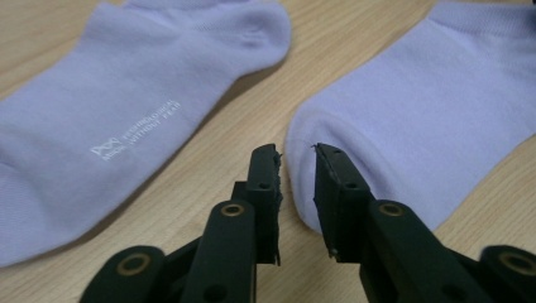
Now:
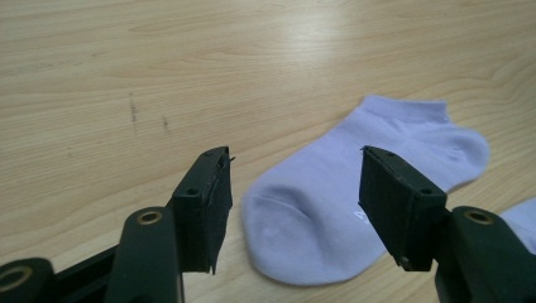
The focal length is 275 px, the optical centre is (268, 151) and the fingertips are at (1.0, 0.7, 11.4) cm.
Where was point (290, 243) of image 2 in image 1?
out of view
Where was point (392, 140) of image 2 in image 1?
[160, 39]
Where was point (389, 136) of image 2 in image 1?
[155, 34]
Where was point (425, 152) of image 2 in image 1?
[207, 44]
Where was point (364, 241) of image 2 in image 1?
[93, 185]
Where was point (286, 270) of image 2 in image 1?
out of view
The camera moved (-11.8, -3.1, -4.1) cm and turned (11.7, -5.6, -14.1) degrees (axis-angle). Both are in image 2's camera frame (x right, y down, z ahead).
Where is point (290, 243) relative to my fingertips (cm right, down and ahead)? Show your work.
Match in image 1: out of view, so can't triangulate
Depth by eye ≈ 15.2 cm
Right of the camera = (x - centre x) · depth / focal length = (290 - 268) · 15.2 / 275 = 1.2 cm
Down from the camera = (y - centre y) · depth / focal length = (243 - 151) · 15.2 / 275 = 5.1 cm
Offset = (right, down, depth) - fingertips = (1.2, 5.1, 15.2) - (1.0, 0.7, 11.4) = (0.2, 4.4, 3.8) cm
If I closed now, would that point be between the fingertips? no
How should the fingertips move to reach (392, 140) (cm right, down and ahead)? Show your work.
Match in image 1: (160, 39)
Lens distortion: small
Corrected for the turn = (160, 39) rotated by (-11.7, 5.6, 14.1) degrees = (217, 85)
Shift in x = 217 - 392 = -175 px
Pixels from centre = 217 - 268 = -51 px
Depth = (focal length · move right - pixels from centre · move ahead) / shift = (275 · (-11.8) - (-51) · (-4.1)) / (-175) = (-3245 - 209.1) / (-175) = -3454.1 / (-175) = 19.7 cm
Right of the camera = (x - centre x) · depth / focal length = (392 - 268) · 19.7 / 275 = 8.9 cm
Down from the camera = (y - centre y) · depth / focal length = (140 - 151) · 19.7 / 275 = -0.8 cm
Offset = (right, down, depth) - fingertips = (8.9, -0.8, 19.7) - (1.0, 0.7, 11.4) = (7.9, -1.5, 8.3) cm
If I closed now, would that point be between the fingertips? no
